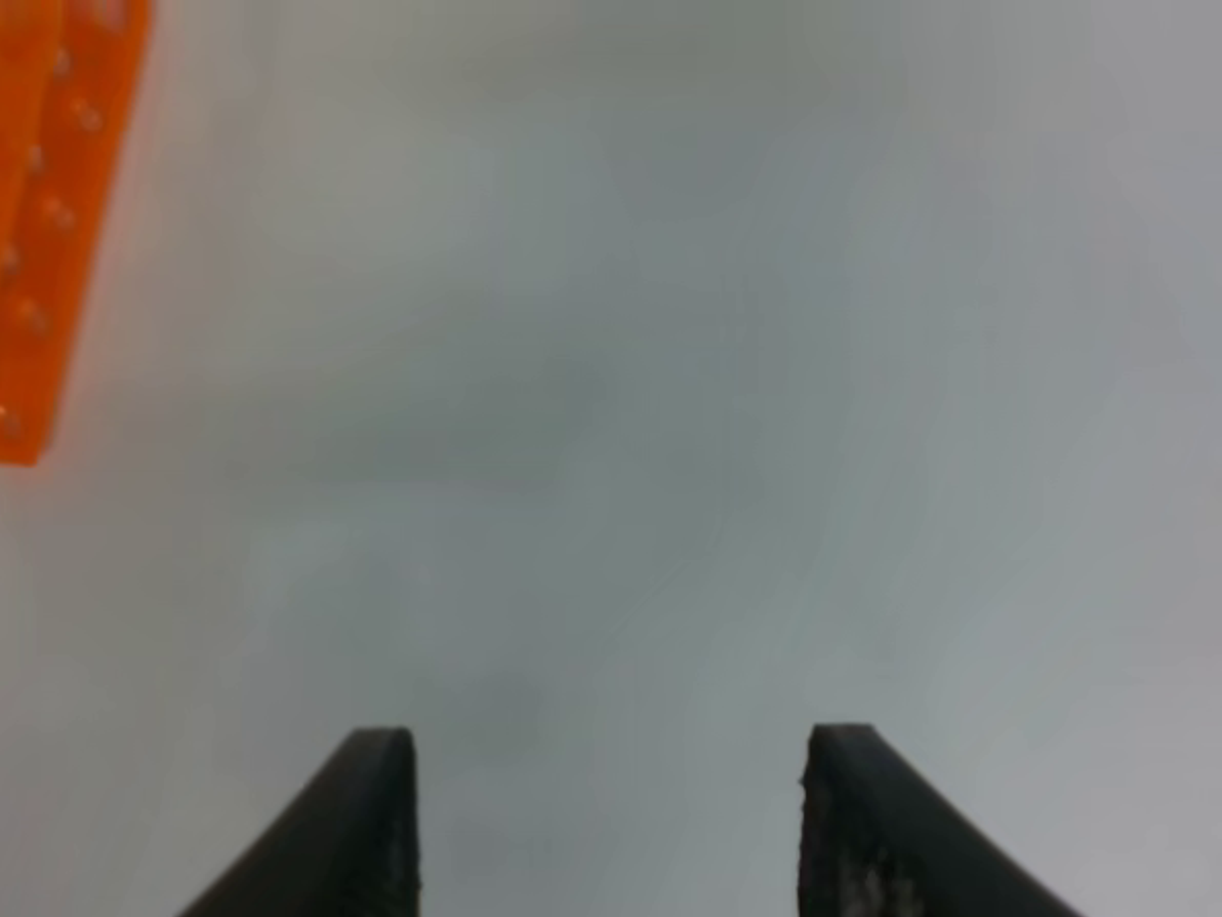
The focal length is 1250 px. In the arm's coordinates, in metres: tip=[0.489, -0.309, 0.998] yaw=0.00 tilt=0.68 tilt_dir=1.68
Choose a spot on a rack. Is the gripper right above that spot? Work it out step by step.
Rack: at (3, 206)
Spot straight below the gripper: (621, 833)
Offset right in the picture ≈ -0.178 m
Offset up in the picture ≈ 0.177 m
Picture right, in the arm's axes = (cos(yaw), sin(yaw)) = (cos(0.00), sin(0.00)) = (1.000, 0.000)
Picture up, in the arm's axes = (-sin(yaw), cos(yaw)) = (0.000, 1.000)
Move = offset right · picture right + offset up · picture up = -0.178 · (1.000, 0.000) + 0.177 · (0.000, 1.000) = (-0.178, 0.177) m
Target = tip + move = (0.489, -0.309) + (-0.178, 0.177) = (0.311, -0.132) m
Length of the move = √((-0.178)² + 0.177²) = 0.251 m
Lined up (within 0.02 m)? 0.251 ≥ 0.02, so no
